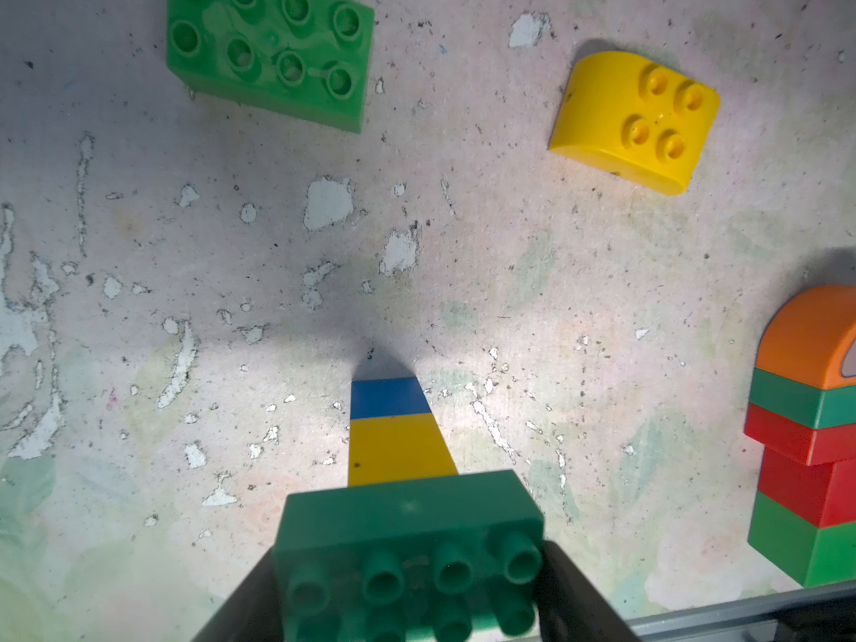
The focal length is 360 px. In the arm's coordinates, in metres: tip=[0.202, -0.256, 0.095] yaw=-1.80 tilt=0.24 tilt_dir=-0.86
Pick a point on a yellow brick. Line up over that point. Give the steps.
Yellow brick: pixel (635, 112)
Spot straight below the gripper: (413, 548)
Gap right in the image: about 0.094 m
Gap up in the image: about 0.115 m
Image right, in the arm's axes = (cos(yaw), sin(yaw)) = (cos(-1.80), sin(-1.80)) = (-0.227, -0.974)
Image up, in the arm's axes = (-sin(yaw), cos(yaw)) = (0.974, -0.227)
Move = gap right * image right + gap up * image up = 0.094 * (-0.227, -0.974) + 0.115 * (0.974, -0.227) = (0.091, -0.118) m
Target = tip + move = (0.202, -0.256) + (0.091, -0.118) = (0.293, -0.374) m
Length of the move = sqrt(0.091^2 + (-0.118)^2) = 0.149 m
Lined up already (within 0.02 m)? 0.149 >= 0.02, so no
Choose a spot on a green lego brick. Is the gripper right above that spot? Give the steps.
Green lego brick: pixel (279, 56)
Spot straight below the gripper: (413, 548)
Gap right in the image: about -0.034 m
Gap up in the image: about 0.128 m
Image right, in the arm's axes = (cos(yaw), sin(yaw)) = (cos(-1.80), sin(-1.80)) = (-0.227, -0.974)
Image up, in the arm's axes = (-sin(yaw), cos(yaw)) = (0.974, -0.227)
Move = gap right * image right + gap up * image up = -0.034 * (-0.227, -0.974) + 0.128 * (0.974, -0.227) = (0.132, 0.004) m
Target = tip + move = (0.202, -0.256) + (0.132, 0.004) = (0.334, -0.252) m
Length of the move = sqrt(0.132^2 + 0.004^2) = 0.132 m
Lined up (within 0.02 m)? 0.132 >= 0.02, so no
